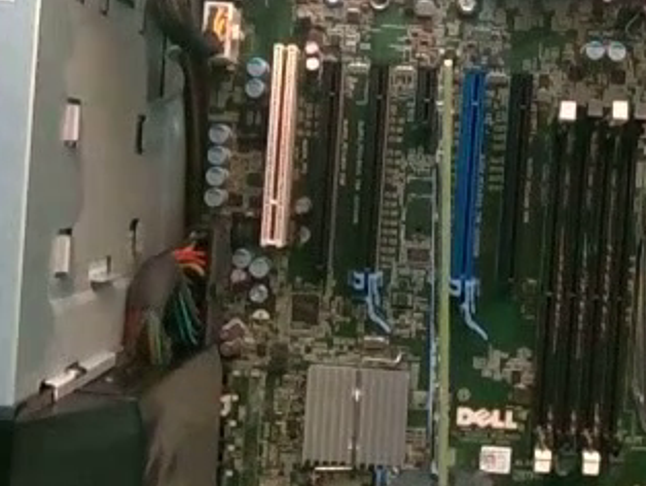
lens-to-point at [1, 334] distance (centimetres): 22
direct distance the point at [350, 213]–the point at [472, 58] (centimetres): 9
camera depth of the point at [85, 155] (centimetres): 26
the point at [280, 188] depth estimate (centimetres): 35
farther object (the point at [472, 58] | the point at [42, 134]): point at [472, 58]
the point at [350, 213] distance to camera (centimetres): 36
